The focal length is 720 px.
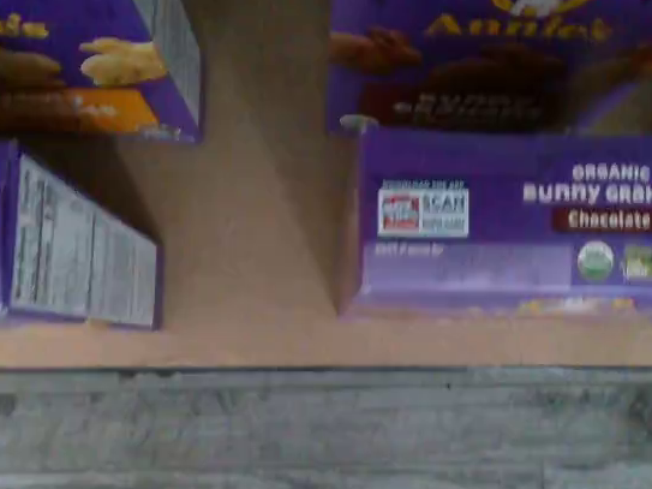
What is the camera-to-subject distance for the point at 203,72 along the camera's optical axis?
1.325 feet

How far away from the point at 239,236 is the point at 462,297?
210mm

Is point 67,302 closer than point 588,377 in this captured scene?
Yes

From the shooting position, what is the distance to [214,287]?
39.4 centimetres

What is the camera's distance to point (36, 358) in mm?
389

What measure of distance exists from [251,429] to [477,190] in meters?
0.301

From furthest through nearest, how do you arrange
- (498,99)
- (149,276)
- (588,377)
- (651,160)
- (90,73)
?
(588,377) → (149,276) → (498,99) → (90,73) → (651,160)

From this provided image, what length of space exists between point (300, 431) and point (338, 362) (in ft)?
0.276

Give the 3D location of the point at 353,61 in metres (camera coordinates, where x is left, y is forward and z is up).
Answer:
(-0.011, 0.302, 0.076)

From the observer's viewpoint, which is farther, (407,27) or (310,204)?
(310,204)

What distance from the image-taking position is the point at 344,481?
17.65 inches

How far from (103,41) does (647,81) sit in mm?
311

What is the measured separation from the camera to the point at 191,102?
0.361 meters

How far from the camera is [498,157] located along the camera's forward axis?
0.646ft

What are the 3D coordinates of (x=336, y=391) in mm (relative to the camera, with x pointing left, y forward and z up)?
(-7, 457, -93)

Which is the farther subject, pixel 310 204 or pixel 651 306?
pixel 310 204

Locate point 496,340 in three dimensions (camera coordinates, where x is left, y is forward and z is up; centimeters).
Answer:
(-9.4, 39.4, -5.3)

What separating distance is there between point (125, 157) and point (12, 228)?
21.1 centimetres

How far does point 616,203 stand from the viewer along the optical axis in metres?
0.194

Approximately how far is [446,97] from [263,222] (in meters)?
0.124

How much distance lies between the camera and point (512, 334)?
39.5cm

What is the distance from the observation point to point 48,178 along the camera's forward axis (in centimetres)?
22.4

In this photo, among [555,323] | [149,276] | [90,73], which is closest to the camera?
[90,73]
